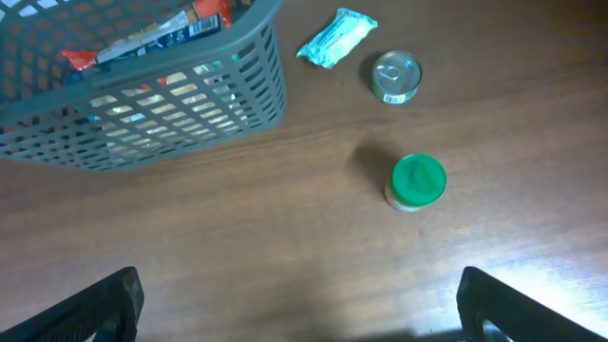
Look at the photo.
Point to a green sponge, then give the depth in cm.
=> I don't see any green sponge in this image.
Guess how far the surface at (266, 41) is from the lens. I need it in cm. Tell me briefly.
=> Roughly 28.6 cm from the viewpoint.
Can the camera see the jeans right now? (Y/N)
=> N.
